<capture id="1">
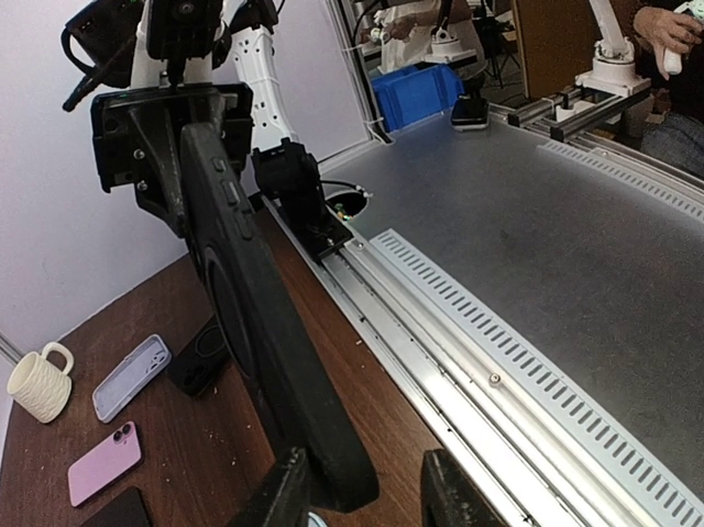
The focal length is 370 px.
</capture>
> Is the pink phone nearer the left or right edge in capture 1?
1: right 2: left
2: left
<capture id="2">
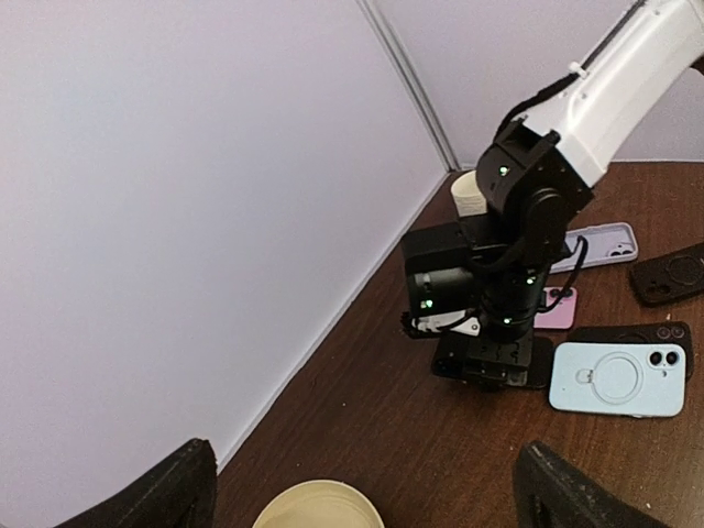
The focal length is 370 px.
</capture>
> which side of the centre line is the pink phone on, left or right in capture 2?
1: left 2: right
2: right
